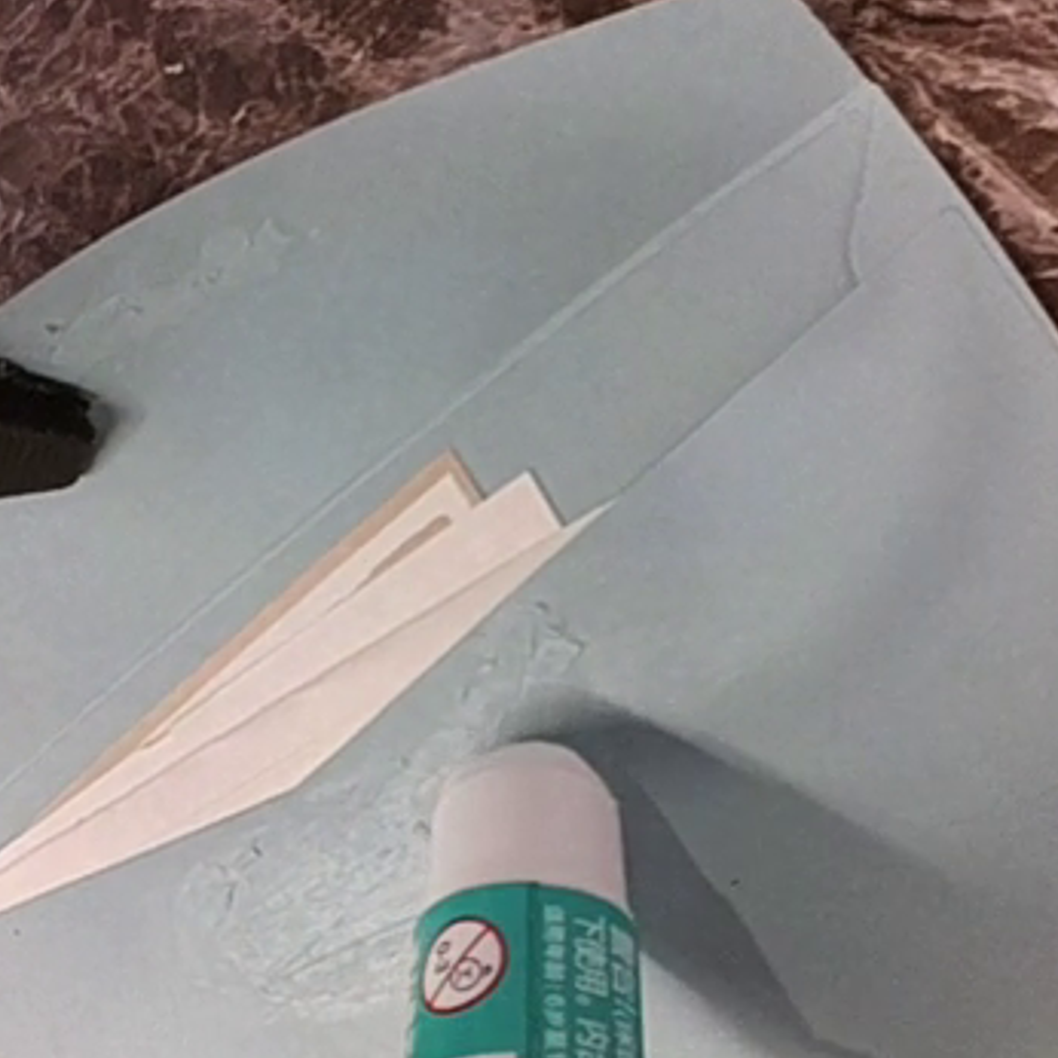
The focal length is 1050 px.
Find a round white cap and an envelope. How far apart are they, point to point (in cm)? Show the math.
Round white cap: at (530, 814), depth ≈ 10.4 cm
Envelope: at (885, 643), depth ≈ 10.4 cm
Gap across the image ≈ 4.1 cm
Depth gap = 10.4 − 10.4 = 0.0 cm
Straight-line distance = √(gap across the image² + depth gap²) = √(4.1² + 0.0²) = 4.1 cm
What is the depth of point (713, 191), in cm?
10.7
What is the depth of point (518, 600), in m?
0.122
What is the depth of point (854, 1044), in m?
0.108
